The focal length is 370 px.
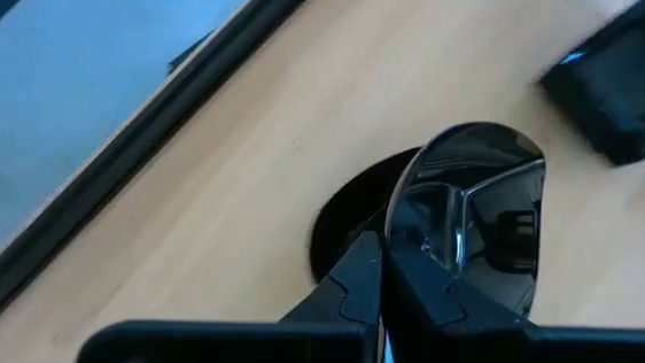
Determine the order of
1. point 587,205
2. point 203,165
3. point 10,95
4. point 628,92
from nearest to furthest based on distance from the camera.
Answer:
point 628,92
point 587,205
point 203,165
point 10,95

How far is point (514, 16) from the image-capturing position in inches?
8.64

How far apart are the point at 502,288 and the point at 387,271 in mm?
56

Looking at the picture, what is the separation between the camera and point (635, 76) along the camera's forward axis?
173 mm

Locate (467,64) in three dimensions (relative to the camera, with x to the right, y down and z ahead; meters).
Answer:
(0.086, -0.069, 0.216)

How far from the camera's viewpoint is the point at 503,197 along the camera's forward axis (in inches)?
4.50

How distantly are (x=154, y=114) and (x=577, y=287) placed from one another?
0.30m

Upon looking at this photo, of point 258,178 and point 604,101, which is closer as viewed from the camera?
point 604,101

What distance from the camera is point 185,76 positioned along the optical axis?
0.25 meters

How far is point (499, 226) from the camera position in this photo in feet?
0.37

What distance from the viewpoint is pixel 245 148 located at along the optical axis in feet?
0.79

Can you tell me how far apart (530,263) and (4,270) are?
1.042ft

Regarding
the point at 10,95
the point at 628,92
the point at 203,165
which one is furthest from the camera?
the point at 10,95

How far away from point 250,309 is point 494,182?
0.580ft

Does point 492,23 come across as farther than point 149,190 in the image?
No

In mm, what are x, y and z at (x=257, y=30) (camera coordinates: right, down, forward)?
(-43, -101, 250)

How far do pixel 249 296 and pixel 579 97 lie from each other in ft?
0.71

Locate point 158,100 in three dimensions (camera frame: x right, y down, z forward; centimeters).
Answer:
(-10.9, -5.4, 24.9)

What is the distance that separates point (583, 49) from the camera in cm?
17.8

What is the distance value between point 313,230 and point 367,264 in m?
0.15

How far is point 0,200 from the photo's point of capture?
0.83 meters

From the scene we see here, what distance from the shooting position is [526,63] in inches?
8.44

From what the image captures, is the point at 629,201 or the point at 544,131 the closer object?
the point at 544,131
